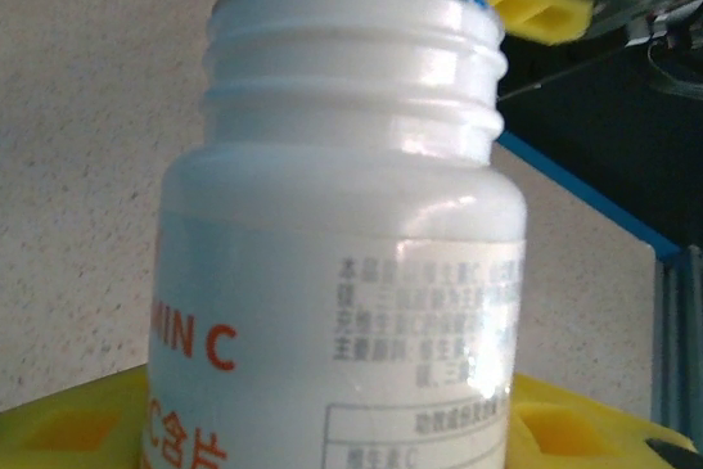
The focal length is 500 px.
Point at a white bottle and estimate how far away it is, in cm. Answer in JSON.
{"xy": [339, 244], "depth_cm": 4.8}
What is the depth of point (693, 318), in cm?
50.7
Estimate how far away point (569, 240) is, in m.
0.528
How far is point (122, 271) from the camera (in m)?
0.325
